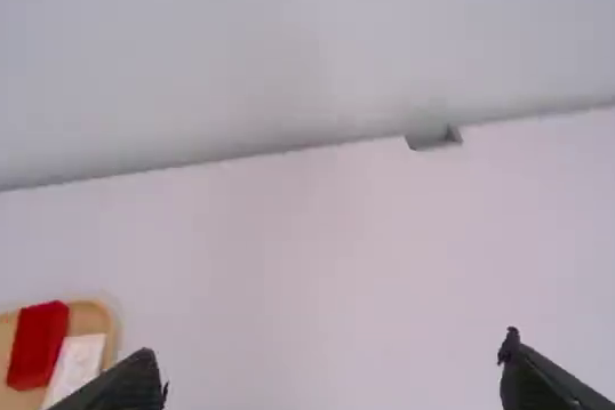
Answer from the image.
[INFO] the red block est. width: 37 mm
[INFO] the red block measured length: 68 mm
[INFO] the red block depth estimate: 349 mm
